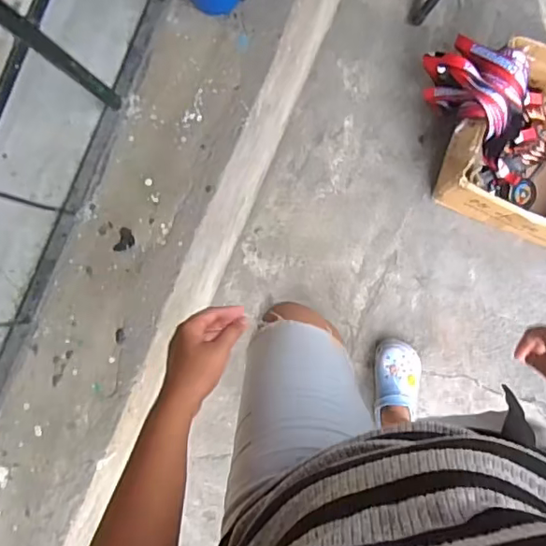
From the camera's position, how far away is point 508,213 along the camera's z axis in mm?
1141

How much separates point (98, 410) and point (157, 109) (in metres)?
0.54

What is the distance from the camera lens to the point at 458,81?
110.3cm

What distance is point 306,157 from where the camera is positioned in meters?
1.33

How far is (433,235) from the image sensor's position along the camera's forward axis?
1307 millimetres

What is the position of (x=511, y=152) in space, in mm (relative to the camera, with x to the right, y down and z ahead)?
(559, -279, 1223)

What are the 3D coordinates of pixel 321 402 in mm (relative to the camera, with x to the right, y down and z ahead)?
(59, 147, 622)

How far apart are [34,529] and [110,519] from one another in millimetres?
695

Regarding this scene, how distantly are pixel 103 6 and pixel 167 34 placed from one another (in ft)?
0.38

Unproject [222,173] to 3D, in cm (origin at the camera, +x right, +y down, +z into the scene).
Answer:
(-8.1, -17.4, 99.0)

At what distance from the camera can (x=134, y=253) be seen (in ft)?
3.32

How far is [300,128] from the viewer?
4.401 ft

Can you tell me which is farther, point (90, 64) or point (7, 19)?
point (90, 64)

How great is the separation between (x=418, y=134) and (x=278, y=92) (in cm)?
41.0

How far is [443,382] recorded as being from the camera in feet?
4.31

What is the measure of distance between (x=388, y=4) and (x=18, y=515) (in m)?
1.32

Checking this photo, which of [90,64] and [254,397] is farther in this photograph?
[90,64]

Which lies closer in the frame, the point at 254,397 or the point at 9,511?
the point at 254,397

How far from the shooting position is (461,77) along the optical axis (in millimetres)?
1098

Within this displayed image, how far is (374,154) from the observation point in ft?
4.34

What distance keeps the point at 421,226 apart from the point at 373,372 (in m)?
0.37
